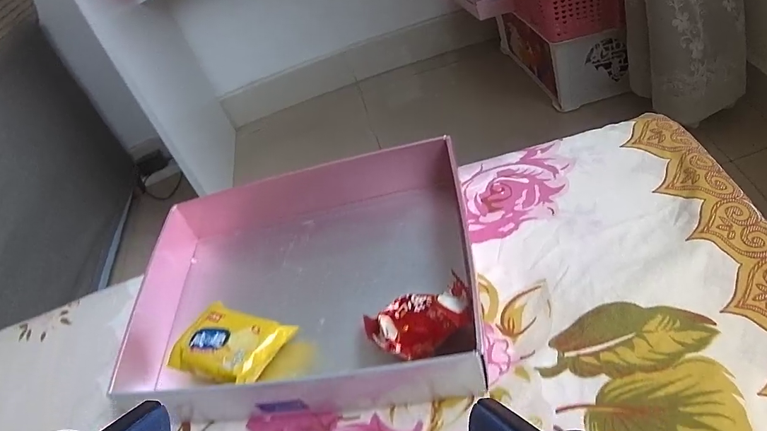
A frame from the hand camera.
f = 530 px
Q: With the gripper camera view in mind, would the pink-lined white box seen at (x=314, y=249) be narrower than 50 cm?
A: yes
Q: Relative position in the image: is the yellow bag seen at (x=227, y=345) right or left of the pink basket seen at (x=577, y=10)?
A: left
Q: To get to the pink basket seen at (x=577, y=10) in this view, which way must the pink-lined white box seen at (x=314, y=249) slide, left or right?
A: right
Q: Is the red packet seen at (x=416, y=322) positioned on the right or on the left of the yellow bag seen at (x=227, y=345), as seen in the image?
A: right
Q: Moving the yellow bag seen at (x=227, y=345) so it sits at the pink basket seen at (x=577, y=10): farther from the camera, or closer to the camera?
A: farther
Q: Against the pink basket seen at (x=577, y=10) as a reference, what is the depth of the red packet seen at (x=416, y=322) relative to the camera? Answer farther or closer.
A: closer
